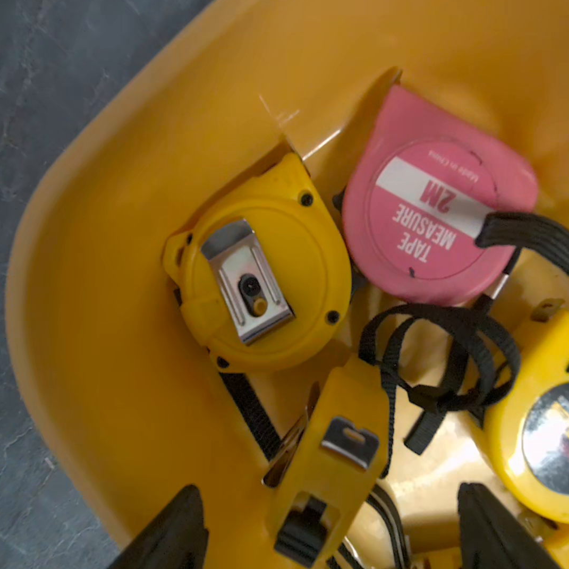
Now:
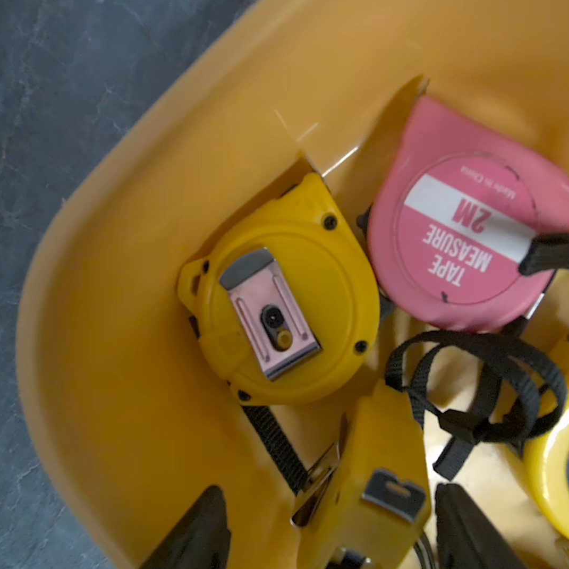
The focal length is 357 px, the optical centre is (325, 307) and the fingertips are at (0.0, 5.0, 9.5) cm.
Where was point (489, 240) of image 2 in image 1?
[453, 220]
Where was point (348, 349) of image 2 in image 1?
[320, 318]
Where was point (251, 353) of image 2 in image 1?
[228, 319]
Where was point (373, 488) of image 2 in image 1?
[332, 435]
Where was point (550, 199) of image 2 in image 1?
[511, 183]
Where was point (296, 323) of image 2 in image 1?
[271, 291]
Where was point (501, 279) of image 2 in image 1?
[464, 257]
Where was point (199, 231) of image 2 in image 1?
[185, 207]
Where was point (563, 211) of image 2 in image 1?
[522, 194]
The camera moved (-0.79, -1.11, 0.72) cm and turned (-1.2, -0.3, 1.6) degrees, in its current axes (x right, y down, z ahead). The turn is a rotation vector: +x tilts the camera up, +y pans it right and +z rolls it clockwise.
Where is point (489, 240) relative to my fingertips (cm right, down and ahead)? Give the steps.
Match in image 1: (453, 220)
Lens distortion: small
Without the rotation = (453, 220) rotated by (1.2, 0.3, -1.6) degrees = (453, 208)
Disparity in x = 453 - 489 = -36 px
Pixels from centre = 453 - 325 = 128 px
Depth = (focal length * move right - pixels from centre * move ahead) / disparity = (357 * (-0.79) - 128 * 0.72) / (-36) = (-282.03 - 92.16) / (-36) = -374.19 / (-36) = 10.4 cm
Right of the camera ≈ 4.8 cm
Down from the camera ≈ -1.8 cm
From the fingertips = (right, down, depth) - fingertips = (4.8, -1.8, 10.4) - (0.0, 5.0, 9.5) = (4.8, -6.8, 0.9) cm
Would the fingertips close on that exact spot? no
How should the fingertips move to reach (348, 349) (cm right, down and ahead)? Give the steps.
Match in image 1: (320, 318)
Lens distortion: small
Without the rotation = (320, 318) rotated by (1.2, 0.3, -1.6) degrees = (322, 311)
Disparity in y = 311 - 349 = -38 px
Pixels from centre = 311 - 307 = 4 px
Depth = (focal length * move down - pixels from centre * move ahead) / disparity = (357 * (-1.11) - 4 * 0.72) / (-38) = (-396.27 - 2.88) / (-38) = -399.15 / (-38) = 10.5 cm
Right of the camera = (x - centre x) * depth / focal length = (348 - 325) * 10.5 / 357 = 0.7 cm
Down from the camera = (y - centre y) * depth / focal length = (349 - 307) * 10.5 / 357 = 1.2 cm
From the fingertips = (right, down, depth) - fingertips = (0.7, 1.2, 10.5) - (0.0, 5.0, 9.5) = (0.7, -3.8, 1.0) cm
Would the fingertips close on that exact spot? no
